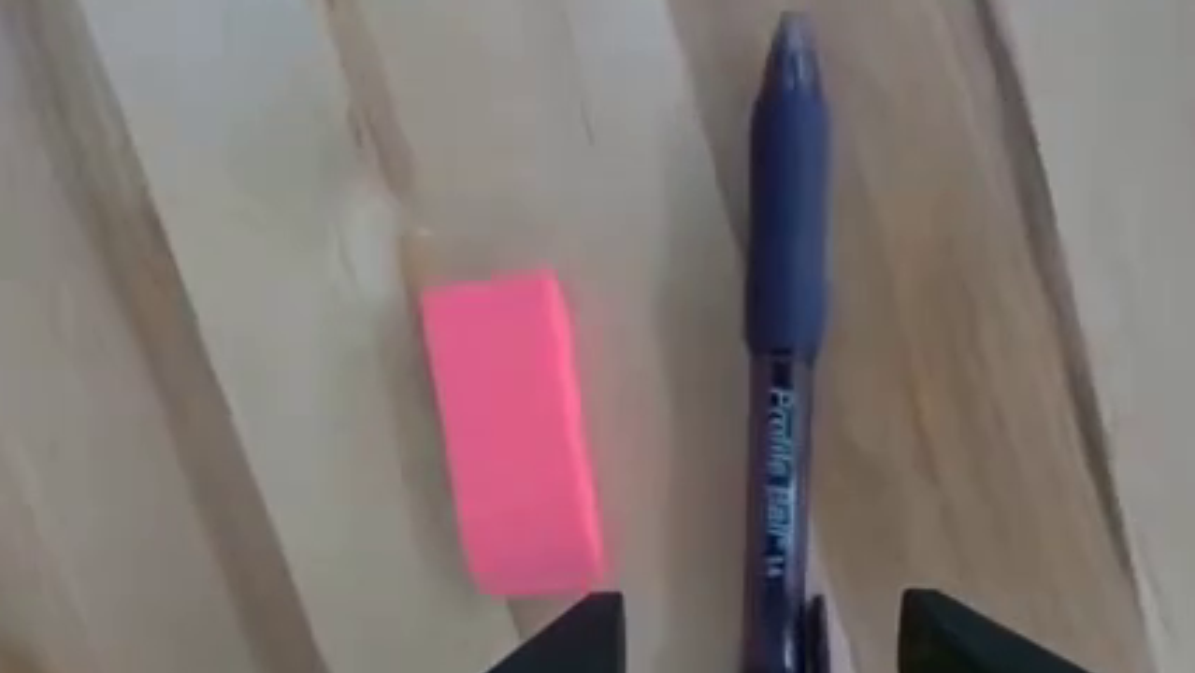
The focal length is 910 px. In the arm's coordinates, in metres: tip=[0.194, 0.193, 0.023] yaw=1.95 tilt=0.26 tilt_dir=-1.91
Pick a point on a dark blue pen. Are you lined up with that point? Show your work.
Dark blue pen: pixel (775, 472)
Spot straight below the gripper: (797, 561)
Gap right in the image ≈ -0.003 m
Gap up in the image ≈ 0.013 m
Image right, in the arm's axes = (cos(yaw), sin(yaw)) = (cos(1.95), sin(1.95)) = (-0.370, 0.929)
Image up, in the arm's axes = (-sin(yaw), cos(yaw)) = (-0.929, -0.370)
Move = gap right * image right + gap up * image up = -0.003 * (-0.370, 0.929) + 0.013 * (-0.929, -0.370) = (-0.011, -0.008) m
Goal = tip + move = (0.194, 0.193) + (-0.011, -0.008) = (0.183, 0.185) m
Length of the move = sqrt((-0.011)^2 + (-0.008)^2) = 0.014 m
Lined up (within 0.02 m)? 0.014 < 0.02, so yes
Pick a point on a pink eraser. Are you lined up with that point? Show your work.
Pink eraser: pixel (514, 427)
Spot straight below the gripper: (797, 561)
Gap right in the image ≈ -0.043 m
Gap up in the image ≈ 0.019 m
Image right, in the arm's axes = (cos(yaw), sin(yaw)) = (cos(1.95), sin(1.95)) = (-0.370, 0.929)
Image up, in the arm's axes = (-sin(yaw), cos(yaw)) = (-0.929, -0.370)
Move = gap right * image right + gap up * image up = -0.043 * (-0.370, 0.929) + 0.019 * (-0.929, -0.370) = (-0.002, -0.047) m
Goal = tip + move = (0.194, 0.193) + (-0.002, -0.047) = (0.192, 0.146) m
Length of the move = sqrt((-0.002)^2 + (-0.047)^2) = 0.047 m
Lined up (within 0.02 m)? 0.047 >= 0.02, so no
